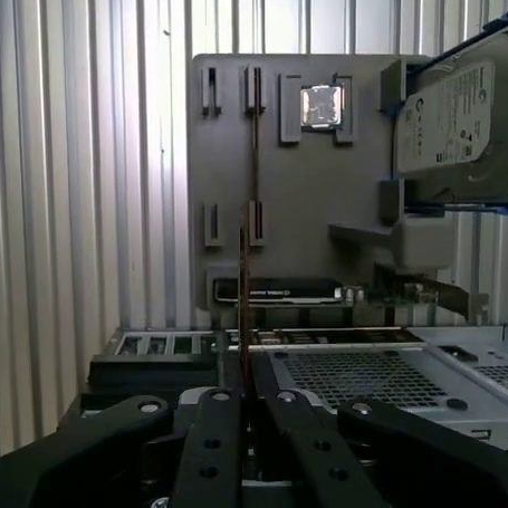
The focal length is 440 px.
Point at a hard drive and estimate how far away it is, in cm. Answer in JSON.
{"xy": [462, 127], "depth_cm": 28.4}
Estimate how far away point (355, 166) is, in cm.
37.9
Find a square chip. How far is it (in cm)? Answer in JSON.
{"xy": [323, 106], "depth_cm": 36.4}
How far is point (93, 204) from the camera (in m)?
0.378
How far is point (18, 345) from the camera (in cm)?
38.6
